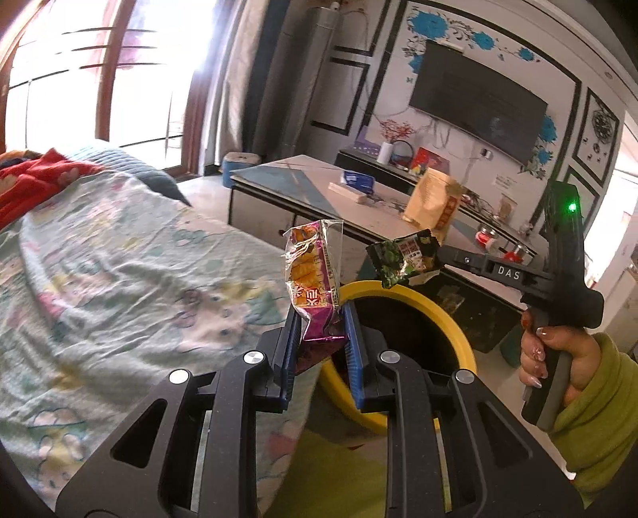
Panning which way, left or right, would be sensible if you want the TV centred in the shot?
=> Right.
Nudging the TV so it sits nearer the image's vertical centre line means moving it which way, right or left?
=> Left.
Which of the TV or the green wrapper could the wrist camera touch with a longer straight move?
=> The TV.
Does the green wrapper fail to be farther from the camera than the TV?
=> Yes.
